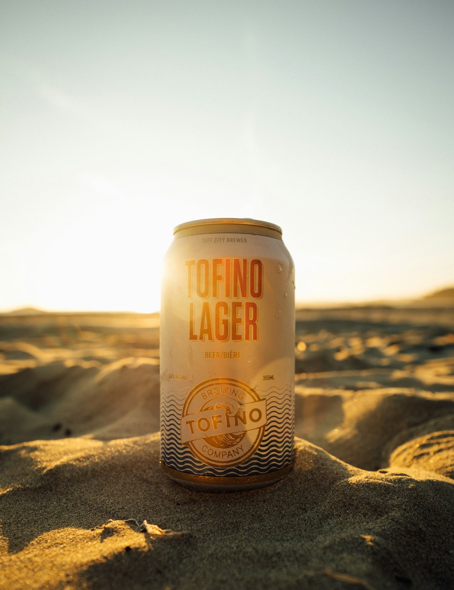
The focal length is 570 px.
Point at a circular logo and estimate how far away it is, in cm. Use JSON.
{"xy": [223, 422], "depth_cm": 26.3}
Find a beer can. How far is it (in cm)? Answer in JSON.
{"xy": [228, 355], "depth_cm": 26.2}
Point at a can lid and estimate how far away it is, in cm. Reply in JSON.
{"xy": [229, 227], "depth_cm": 27.4}
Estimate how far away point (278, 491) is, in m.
0.265
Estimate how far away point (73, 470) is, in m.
0.286
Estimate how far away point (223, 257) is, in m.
0.265
